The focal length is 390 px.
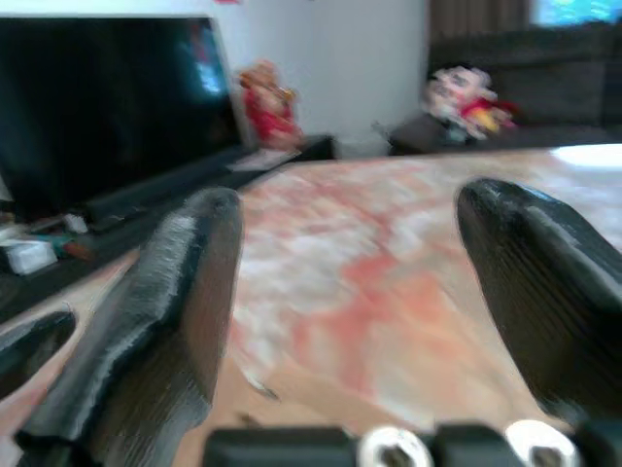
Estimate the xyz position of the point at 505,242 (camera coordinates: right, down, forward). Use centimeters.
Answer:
(3.8, 0.3, 7.7)

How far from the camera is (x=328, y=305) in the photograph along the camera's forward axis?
1.195 feet

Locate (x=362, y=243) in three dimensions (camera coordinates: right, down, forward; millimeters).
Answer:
(64, 20, 471)

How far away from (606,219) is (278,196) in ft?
1.58

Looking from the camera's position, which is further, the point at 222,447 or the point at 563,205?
the point at 563,205

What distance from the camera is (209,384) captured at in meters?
0.07

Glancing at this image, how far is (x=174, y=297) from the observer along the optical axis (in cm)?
6.0

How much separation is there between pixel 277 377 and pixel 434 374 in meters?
0.11

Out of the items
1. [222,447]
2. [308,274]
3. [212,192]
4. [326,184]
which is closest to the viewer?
[222,447]

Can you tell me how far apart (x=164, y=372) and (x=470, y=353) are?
26.4 centimetres

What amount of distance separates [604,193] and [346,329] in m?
0.37

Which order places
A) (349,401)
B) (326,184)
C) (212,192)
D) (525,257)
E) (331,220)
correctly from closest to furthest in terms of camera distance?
1. (525,257)
2. (212,192)
3. (349,401)
4. (331,220)
5. (326,184)

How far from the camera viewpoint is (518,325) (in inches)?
2.99

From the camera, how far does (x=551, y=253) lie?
6.5 centimetres

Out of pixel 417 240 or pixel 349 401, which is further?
pixel 417 240

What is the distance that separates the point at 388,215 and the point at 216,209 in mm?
470

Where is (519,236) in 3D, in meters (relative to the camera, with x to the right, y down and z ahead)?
(0.039, 0.002, 0.072)

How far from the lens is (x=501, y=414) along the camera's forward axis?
0.750 ft

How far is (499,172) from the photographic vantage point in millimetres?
607

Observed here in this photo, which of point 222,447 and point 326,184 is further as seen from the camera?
point 326,184

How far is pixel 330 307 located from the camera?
0.36 meters

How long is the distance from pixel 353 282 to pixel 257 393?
0.512 feet

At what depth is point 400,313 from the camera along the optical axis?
334mm
